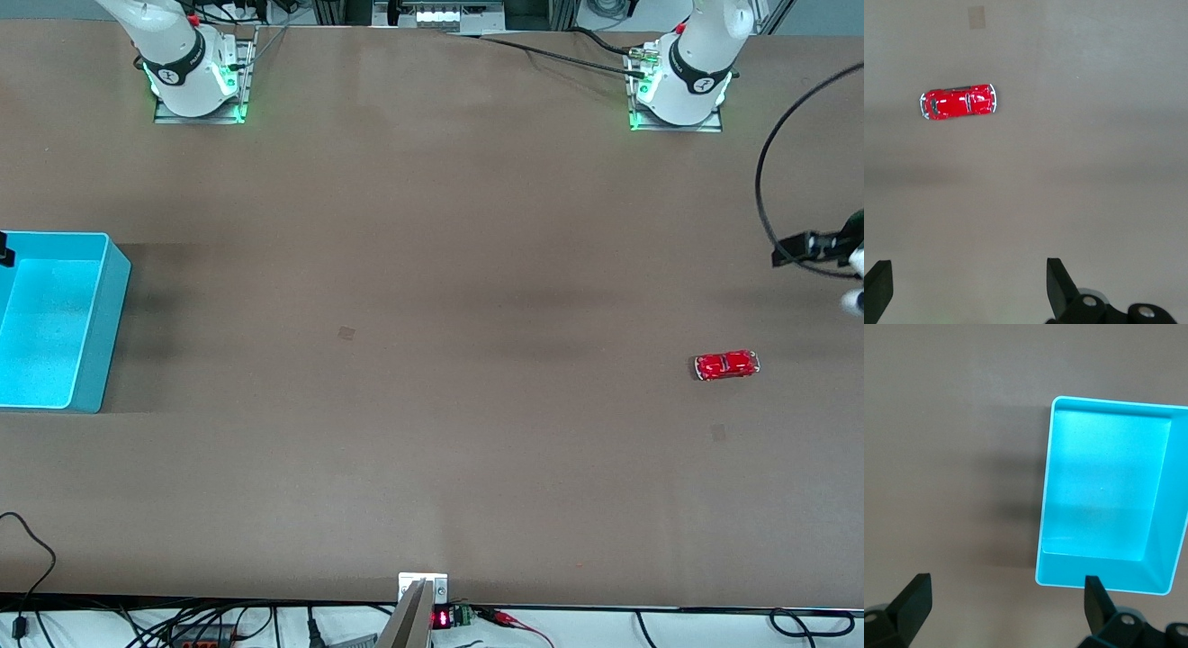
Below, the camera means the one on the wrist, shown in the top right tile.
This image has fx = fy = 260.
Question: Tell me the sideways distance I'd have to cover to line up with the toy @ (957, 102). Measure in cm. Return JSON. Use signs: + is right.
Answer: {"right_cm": -3.6}

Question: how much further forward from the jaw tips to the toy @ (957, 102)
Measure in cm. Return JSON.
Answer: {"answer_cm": 24.3}

